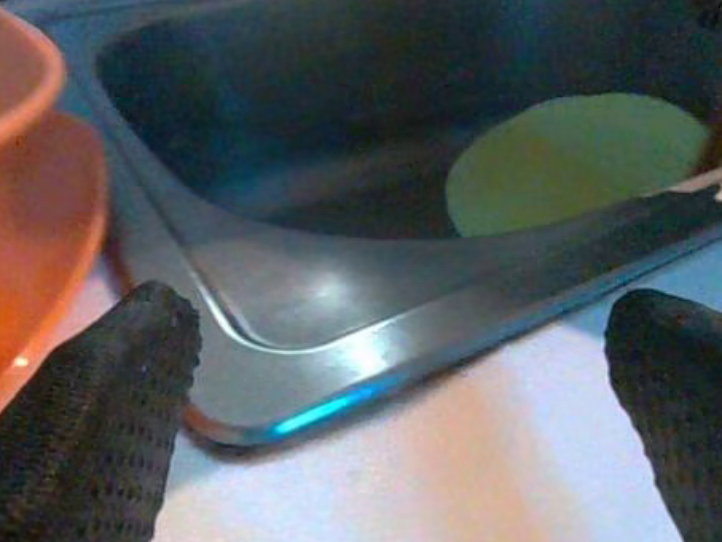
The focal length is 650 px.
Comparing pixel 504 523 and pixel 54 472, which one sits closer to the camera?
pixel 54 472

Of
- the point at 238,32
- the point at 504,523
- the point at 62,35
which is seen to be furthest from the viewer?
the point at 238,32

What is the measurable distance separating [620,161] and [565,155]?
39 millimetres

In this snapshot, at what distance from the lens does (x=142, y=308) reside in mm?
88

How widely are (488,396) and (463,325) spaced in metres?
0.022

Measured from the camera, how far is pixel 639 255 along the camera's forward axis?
188mm

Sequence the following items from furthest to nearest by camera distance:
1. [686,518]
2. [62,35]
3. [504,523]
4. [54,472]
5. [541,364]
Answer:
[62,35] > [541,364] > [504,523] > [686,518] > [54,472]

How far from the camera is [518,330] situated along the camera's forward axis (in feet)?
0.554

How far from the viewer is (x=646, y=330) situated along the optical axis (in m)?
0.091

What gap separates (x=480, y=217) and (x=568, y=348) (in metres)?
0.280

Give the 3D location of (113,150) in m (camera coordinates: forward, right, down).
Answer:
(0.260, -0.101, -0.049)

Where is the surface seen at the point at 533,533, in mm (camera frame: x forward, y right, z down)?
(125, 33, 50)

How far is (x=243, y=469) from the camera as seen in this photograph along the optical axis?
136mm

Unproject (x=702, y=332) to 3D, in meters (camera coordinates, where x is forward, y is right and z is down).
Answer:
(0.080, 0.042, 0.008)

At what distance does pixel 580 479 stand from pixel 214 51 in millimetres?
418

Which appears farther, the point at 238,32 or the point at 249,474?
the point at 238,32

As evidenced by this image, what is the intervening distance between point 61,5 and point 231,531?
1.406ft

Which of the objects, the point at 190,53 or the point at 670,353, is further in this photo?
the point at 190,53

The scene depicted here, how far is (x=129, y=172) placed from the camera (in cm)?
24.2

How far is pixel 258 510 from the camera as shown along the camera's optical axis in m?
0.129

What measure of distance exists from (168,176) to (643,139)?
0.381m

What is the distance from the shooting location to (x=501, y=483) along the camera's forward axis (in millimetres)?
133

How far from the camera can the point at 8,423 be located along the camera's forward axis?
0.064m
